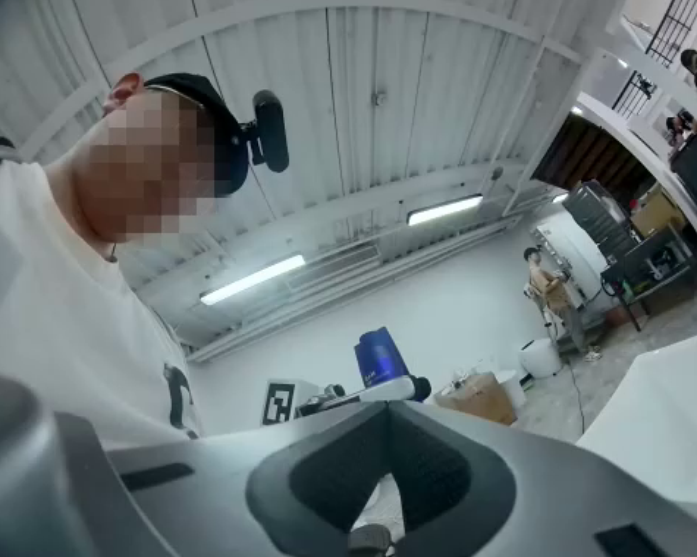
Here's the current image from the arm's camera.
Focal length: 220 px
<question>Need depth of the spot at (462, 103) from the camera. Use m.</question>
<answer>1.669 m</answer>
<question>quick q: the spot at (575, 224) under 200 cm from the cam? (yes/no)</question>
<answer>no</answer>
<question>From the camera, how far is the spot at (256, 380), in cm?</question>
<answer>307.4 cm</answer>
